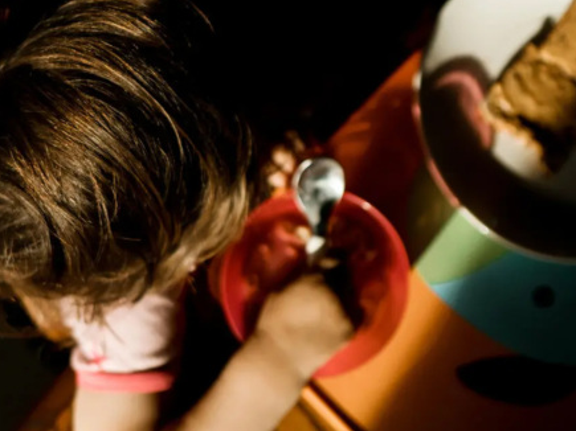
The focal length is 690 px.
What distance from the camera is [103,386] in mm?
645

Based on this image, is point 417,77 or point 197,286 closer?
point 417,77

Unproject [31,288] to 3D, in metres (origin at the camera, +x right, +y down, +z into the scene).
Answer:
(-0.23, 0.07, 0.62)

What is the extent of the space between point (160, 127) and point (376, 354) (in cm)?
27

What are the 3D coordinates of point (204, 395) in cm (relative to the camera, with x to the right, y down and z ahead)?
(-8, 17, 67)

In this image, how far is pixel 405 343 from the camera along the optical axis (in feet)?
2.02

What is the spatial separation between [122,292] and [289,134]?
257mm

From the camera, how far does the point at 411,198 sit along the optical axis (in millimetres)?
634

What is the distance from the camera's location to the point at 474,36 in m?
0.61

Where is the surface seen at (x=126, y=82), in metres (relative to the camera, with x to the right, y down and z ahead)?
(-0.14, -0.11, 0.57)

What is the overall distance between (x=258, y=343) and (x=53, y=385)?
22 centimetres

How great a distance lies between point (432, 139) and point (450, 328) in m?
0.17

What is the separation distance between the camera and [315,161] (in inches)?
24.1

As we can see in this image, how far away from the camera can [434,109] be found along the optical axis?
0.60 metres

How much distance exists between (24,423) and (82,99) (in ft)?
1.06

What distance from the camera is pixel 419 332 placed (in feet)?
2.02

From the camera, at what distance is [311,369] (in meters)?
0.60

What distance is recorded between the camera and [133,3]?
59cm

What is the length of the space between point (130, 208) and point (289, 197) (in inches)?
5.6
